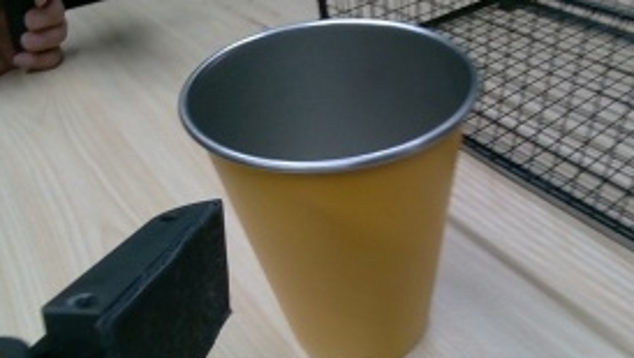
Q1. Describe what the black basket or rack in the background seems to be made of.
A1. It seems to be made of black metal wire mesh.

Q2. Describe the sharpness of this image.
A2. The image is somewhat soft and grainy, with fine details slightly blurred.

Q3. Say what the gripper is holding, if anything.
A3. Nothing visible.

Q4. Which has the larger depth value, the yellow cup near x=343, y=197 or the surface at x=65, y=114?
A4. surface at x=65, y=114

